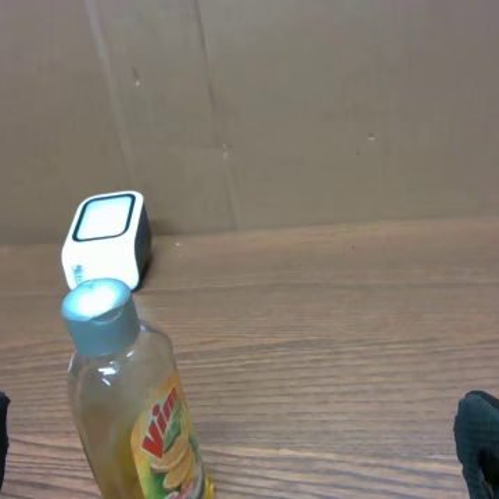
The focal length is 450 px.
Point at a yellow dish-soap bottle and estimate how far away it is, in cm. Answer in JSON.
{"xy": [126, 392], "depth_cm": 21.2}
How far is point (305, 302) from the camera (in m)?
0.462
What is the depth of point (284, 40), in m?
0.534
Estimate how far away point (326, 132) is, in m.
0.574
